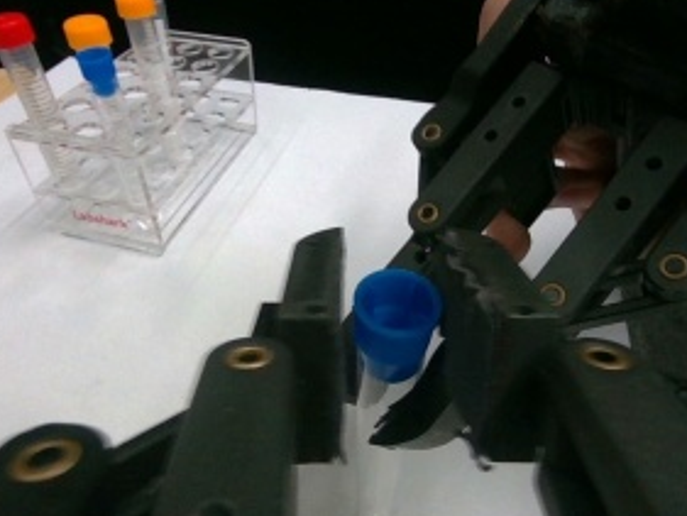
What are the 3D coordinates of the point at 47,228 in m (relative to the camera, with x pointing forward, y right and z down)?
(0.337, -0.188, -0.019)

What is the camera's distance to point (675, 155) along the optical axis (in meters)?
0.107

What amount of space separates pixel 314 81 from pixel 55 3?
2.029 ft

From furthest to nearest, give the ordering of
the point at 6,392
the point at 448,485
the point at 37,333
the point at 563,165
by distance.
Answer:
1. the point at 37,333
2. the point at 6,392
3. the point at 448,485
4. the point at 563,165

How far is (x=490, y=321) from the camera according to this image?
0.072 meters

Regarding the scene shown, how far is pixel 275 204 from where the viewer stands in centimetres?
35.9

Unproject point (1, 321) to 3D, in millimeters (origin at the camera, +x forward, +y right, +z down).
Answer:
(281, -182, 34)

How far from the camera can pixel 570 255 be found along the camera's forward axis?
0.111 meters

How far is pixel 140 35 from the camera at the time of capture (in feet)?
1.044

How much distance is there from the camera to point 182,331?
0.279m

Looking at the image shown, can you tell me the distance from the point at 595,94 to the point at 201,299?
0.227 metres

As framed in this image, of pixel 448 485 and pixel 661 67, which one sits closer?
pixel 661 67

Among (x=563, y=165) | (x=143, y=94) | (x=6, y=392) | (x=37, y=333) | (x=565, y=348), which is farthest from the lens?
(x=143, y=94)

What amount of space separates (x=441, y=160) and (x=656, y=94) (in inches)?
1.98

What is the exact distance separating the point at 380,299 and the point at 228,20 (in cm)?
90.8

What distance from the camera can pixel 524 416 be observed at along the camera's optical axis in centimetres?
7.5

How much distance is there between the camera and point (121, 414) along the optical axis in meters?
0.243

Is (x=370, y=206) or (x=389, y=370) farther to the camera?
(x=370, y=206)

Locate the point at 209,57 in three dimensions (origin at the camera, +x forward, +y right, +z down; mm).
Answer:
(374, -95, -141)

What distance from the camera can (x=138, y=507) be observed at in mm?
62

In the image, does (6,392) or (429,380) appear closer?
(429,380)

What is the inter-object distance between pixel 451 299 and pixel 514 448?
0.080ft

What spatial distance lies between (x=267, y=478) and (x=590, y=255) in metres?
0.084
